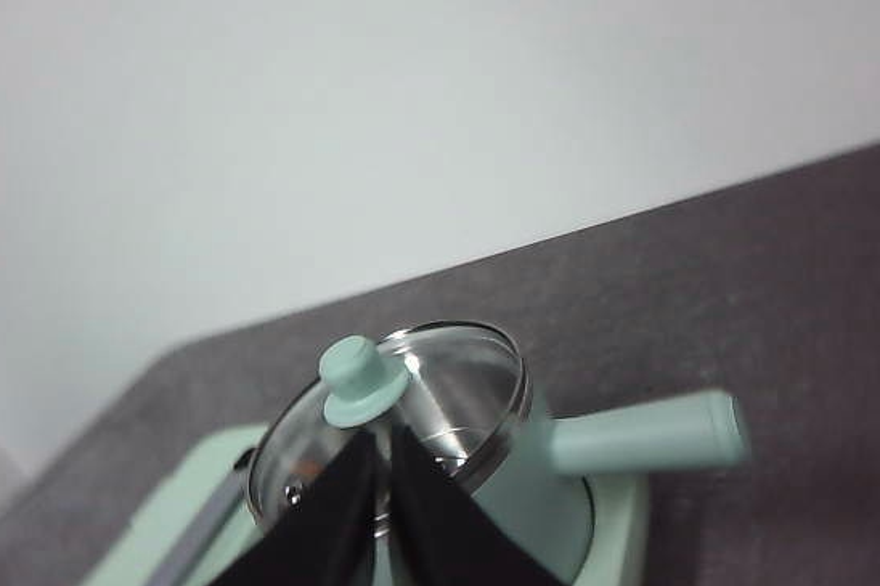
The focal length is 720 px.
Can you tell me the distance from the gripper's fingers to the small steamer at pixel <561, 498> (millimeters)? about 239mm
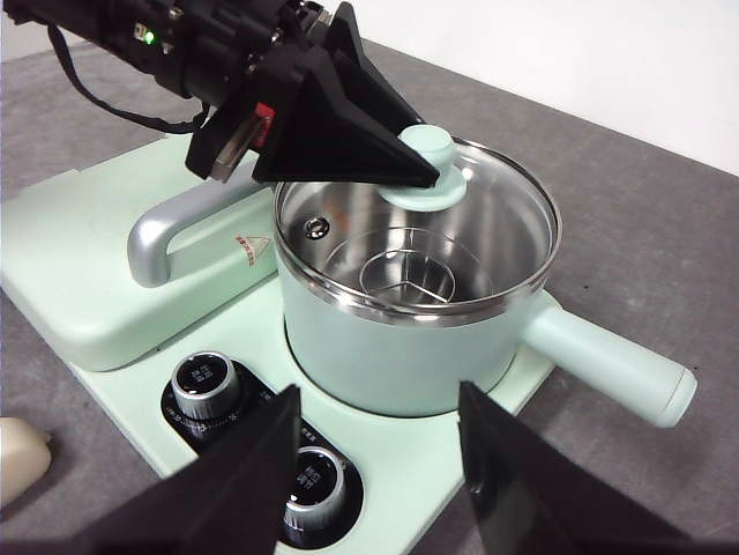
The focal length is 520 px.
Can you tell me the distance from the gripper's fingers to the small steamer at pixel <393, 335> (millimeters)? about 121mm
